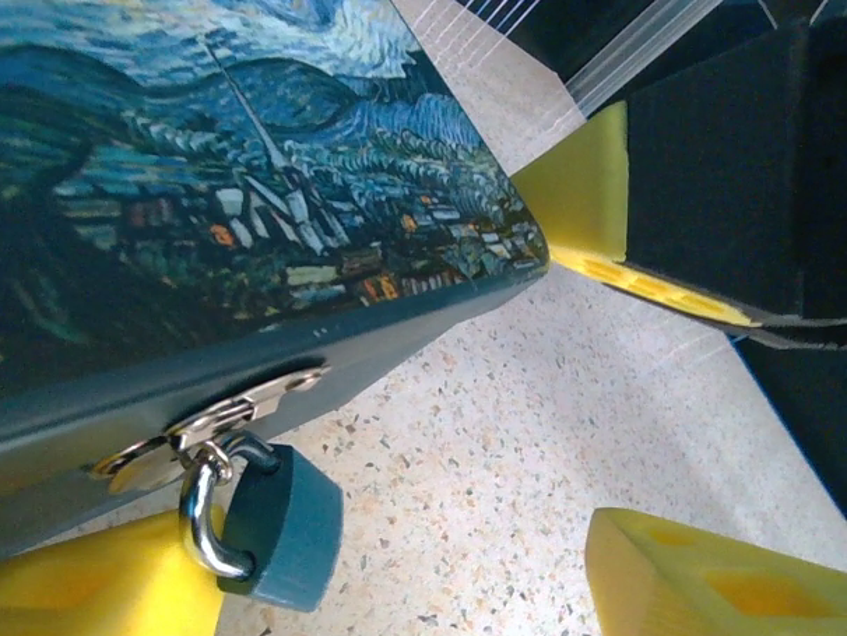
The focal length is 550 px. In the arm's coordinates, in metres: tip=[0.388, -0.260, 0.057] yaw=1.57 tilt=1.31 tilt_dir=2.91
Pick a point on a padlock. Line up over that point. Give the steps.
Padlock: at (281, 524)
Where the gripper would land: (272, 596)
Offset right in the image ≈ -0.022 m
Offset up in the image ≈ -0.004 m
Image right, in the arm's axes = (cos(yaw), sin(yaw)) = (cos(1.57), sin(1.57)) = (0.001, 1.000)
Image up, in the arm's axes = (-sin(yaw), cos(yaw)) = (-1.000, 0.001)
Move = offset right · image right + offset up · image up = -0.022 · (0.001, 1.000) + (-0.004) · (-1.000, 0.001) = (0.004, -0.022) m
Target = tip + move = (0.388, -0.260) + (0.004, -0.022) = (0.392, -0.282) m
Distance to move = √(0.004² + (-0.022)²) = 0.022 m
Lined up to begin with (within 0.02 m)? 0.022 ≥ 0.02, so no
